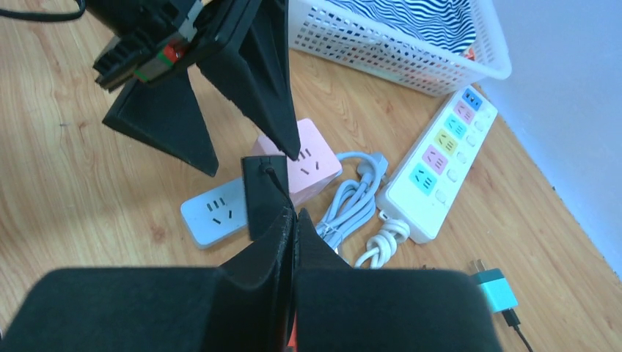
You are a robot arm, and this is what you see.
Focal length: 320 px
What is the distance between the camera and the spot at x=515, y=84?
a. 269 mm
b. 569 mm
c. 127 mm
b.
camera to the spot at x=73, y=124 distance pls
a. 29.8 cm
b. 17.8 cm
a.
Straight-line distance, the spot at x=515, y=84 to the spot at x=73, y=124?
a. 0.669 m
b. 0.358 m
a.
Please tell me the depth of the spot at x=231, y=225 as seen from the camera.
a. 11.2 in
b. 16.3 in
a.
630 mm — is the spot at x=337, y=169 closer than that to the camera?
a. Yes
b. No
a.
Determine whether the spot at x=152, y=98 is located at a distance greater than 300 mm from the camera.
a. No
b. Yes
a.
